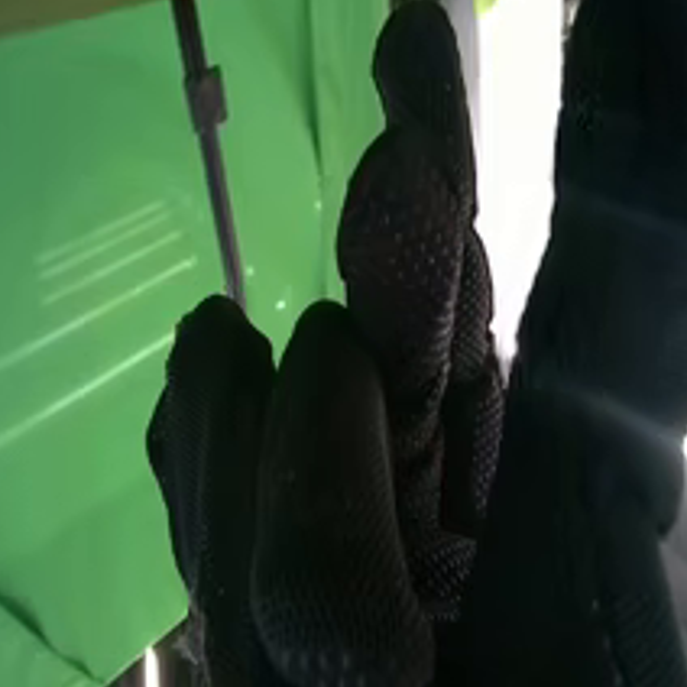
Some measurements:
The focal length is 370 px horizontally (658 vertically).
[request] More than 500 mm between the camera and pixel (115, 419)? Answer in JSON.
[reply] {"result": true}
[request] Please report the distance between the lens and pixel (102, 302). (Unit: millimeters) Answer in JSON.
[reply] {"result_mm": 1074}
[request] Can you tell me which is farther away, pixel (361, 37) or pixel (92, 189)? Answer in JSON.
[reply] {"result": "pixel (361, 37)"}
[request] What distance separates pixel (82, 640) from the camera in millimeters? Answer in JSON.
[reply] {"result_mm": 1243}
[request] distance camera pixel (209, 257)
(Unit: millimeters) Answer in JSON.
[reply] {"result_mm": 1182}
